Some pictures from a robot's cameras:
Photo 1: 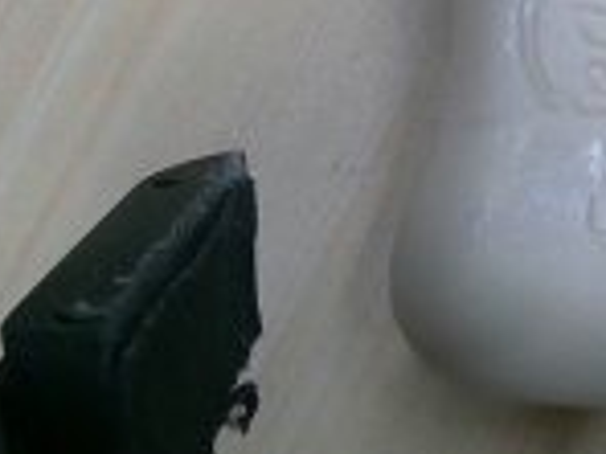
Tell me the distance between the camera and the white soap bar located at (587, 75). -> Maybe 0.108 m.
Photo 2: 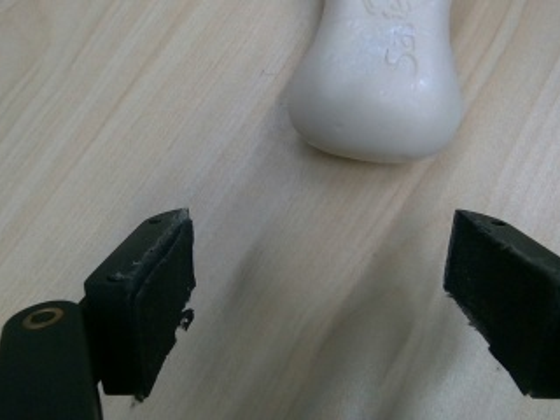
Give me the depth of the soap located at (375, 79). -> 0.104 m, roughly.
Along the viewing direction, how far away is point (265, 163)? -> Approximately 0.136 m.
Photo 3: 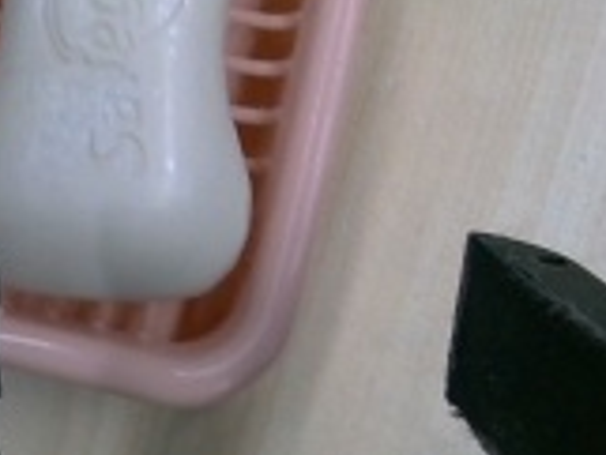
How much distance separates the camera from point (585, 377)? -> The depth is 0.083 m.
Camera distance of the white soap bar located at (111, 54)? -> 0.125 m or so.
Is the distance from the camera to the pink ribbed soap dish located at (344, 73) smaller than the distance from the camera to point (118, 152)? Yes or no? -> No
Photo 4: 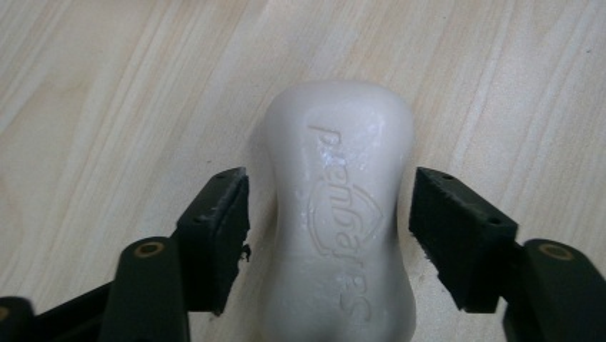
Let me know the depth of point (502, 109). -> About 0.125 m.
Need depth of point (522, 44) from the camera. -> It's about 0.127 m away.
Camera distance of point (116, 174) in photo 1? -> Point (116, 174) in photo 1 sits about 0.160 m away.
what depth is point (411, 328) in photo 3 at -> Looks like 0.173 m.
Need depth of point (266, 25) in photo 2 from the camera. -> Depth: 0.146 m.
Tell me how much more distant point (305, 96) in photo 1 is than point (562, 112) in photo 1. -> That's about 0.044 m.
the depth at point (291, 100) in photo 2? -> Point (291, 100) in photo 2 sits about 0.116 m away.
